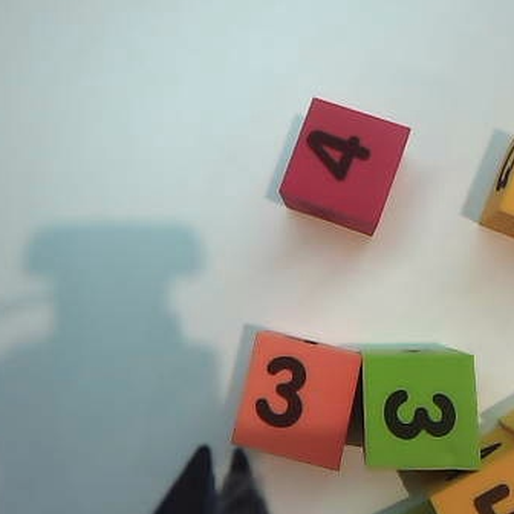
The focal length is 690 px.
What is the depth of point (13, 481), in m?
0.370
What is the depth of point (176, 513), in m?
0.082
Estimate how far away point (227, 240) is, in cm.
38.3
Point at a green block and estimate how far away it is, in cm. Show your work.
Location: (418, 390)
Endpoints: (419, 351), (422, 469)
Size in pixels = √((422 − 419)² + (469 − 351)²) = 118 px
Physical size ≈ 5.1 cm
Depth = focal length × physical size ÷ size in pixels = 690 × 5.1 ÷ 118 = 29.8 cm
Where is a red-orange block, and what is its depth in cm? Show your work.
Location: (299, 390)
Endpoints: (284, 456), (312, 341)
Size in pixels = √((312 − 284)² + (456 − 341)²) = 118 px
Physical size ≈ 5.2 cm
Depth = focal length × physical size ÷ size in pixels = 690 × 5.2 ÷ 118 = 30.4 cm
